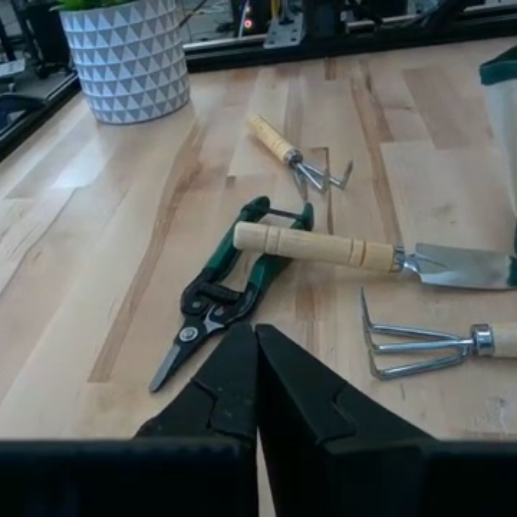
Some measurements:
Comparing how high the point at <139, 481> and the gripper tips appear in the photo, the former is lower.
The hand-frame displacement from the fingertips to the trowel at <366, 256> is 3.1 inches to the right, 1.3 inches down and 6.2 inches forward.
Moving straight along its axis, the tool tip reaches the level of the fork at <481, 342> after 3.8 inches.
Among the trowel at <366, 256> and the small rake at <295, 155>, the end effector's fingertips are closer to the trowel.
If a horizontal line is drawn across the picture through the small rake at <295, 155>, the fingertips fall below it.
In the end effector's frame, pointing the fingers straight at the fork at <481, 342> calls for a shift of 4.6 inches to the right and 2.1 inches down.
